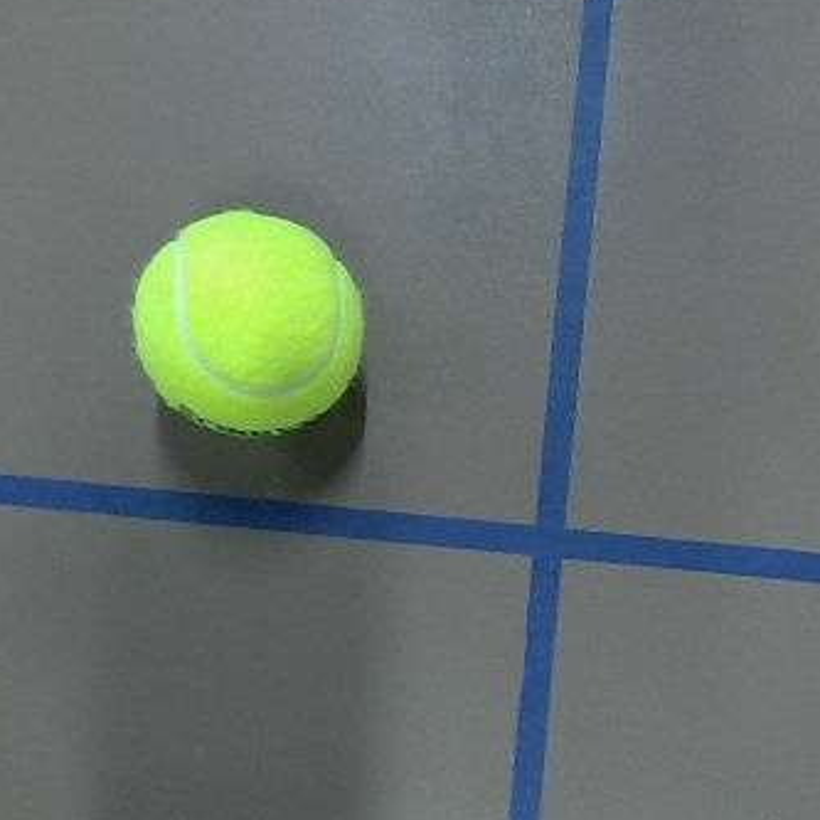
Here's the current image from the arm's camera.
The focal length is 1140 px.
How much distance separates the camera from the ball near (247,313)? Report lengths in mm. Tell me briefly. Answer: The ball near (247,313) sits 321 mm from the camera.
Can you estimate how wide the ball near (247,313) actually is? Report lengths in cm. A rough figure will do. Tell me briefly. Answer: To grasp the ball near (247,313), the gripper must open about 7 cm.
